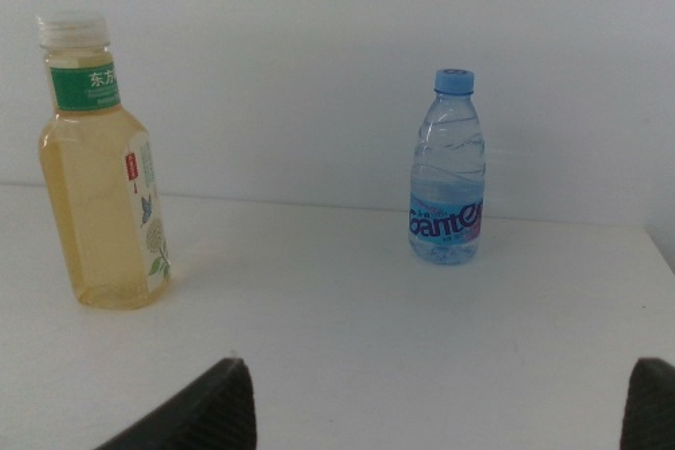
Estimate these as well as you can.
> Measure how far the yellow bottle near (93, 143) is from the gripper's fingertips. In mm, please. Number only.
359
